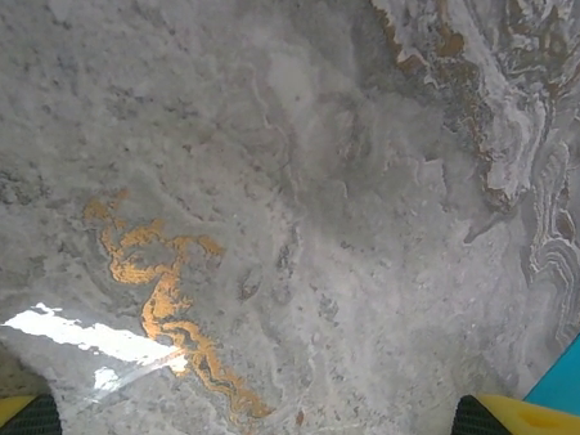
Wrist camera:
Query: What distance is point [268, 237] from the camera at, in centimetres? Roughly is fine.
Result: ~10cm
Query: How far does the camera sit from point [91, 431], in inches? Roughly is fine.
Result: ~4in
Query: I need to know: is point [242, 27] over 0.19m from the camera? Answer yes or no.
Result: No
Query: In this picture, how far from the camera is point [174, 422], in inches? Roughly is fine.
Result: ~4in
